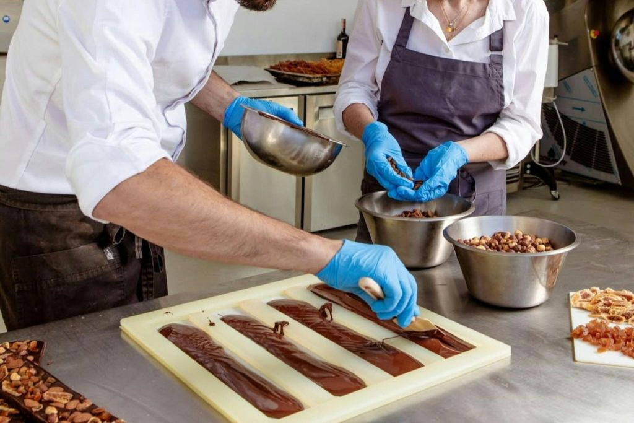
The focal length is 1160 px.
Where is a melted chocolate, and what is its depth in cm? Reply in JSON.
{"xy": [418, 338], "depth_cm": 208.9}
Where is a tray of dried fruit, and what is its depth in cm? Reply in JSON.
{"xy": [308, 72], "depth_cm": 447.6}
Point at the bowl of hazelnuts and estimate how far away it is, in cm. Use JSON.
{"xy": [510, 257], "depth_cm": 216.2}
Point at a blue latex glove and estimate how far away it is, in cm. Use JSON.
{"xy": [379, 272], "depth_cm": 198.4}
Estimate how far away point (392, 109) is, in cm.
280.7
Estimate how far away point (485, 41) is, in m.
2.72
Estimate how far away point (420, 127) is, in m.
2.77
